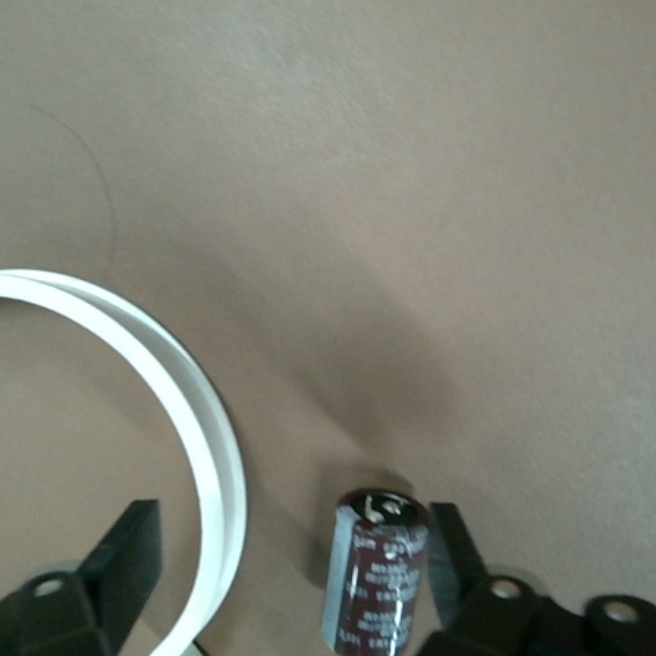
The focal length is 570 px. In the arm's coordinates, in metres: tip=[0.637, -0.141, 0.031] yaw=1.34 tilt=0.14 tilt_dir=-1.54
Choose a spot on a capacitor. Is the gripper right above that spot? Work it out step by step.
Capacitor: at (376, 574)
Going straight down, the gripper lands at: (314, 490)
Gap right in the picture ~ 0.023 m
Gap up in the picture ~ -0.014 m
Picture right, in the arm's axes = (cos(yaw), sin(yaw)) = (cos(1.34), sin(1.34)) = (0.229, 0.973)
Picture up, in the arm's axes = (-sin(yaw), cos(yaw)) = (-0.973, 0.229)
Move = gap right * picture right + gap up * picture up = 0.023 * (0.229, 0.973) + (-0.014) * (-0.973, 0.229) = (0.019, 0.019) m
New position = tip + move = (0.637, -0.141) + (0.019, 0.019) = (0.656, -0.122) m
Length of the move = sqrt(0.019**2 + 0.019**2) = 0.027 m
Lined up (within 0.02 m)? 0.027 >= 0.02, so no
